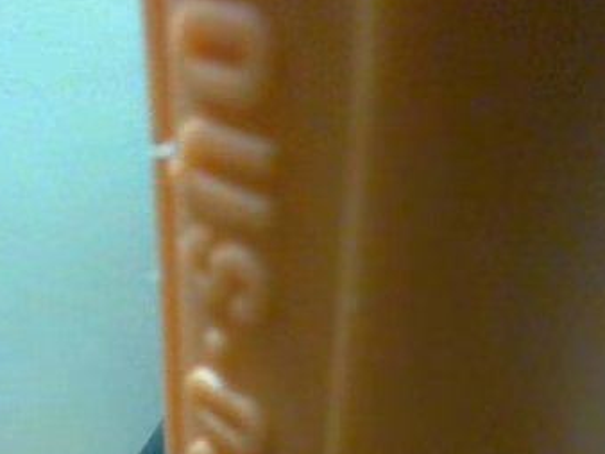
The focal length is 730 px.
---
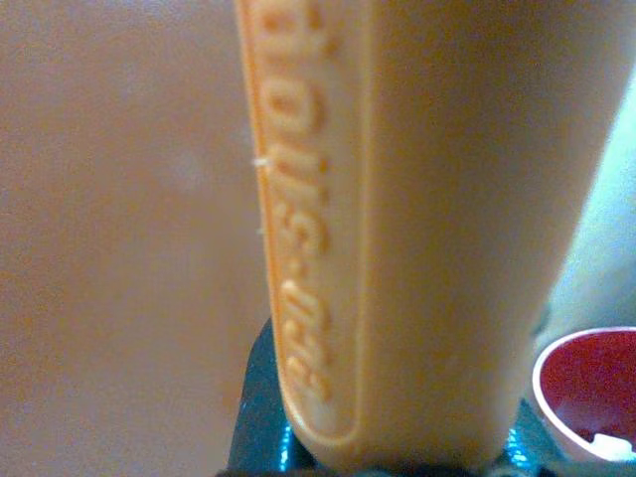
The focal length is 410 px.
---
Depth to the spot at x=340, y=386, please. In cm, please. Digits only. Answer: 6
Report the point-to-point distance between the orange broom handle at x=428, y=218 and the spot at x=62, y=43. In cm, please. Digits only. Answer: 40
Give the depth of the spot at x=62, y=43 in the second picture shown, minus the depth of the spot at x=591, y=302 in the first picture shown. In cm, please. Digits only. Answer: 28
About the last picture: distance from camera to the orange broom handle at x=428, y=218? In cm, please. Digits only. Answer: 5
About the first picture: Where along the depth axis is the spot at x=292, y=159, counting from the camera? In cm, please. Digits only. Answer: 5
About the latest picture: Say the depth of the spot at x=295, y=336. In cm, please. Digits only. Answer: 6
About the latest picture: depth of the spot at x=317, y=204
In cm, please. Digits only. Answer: 5
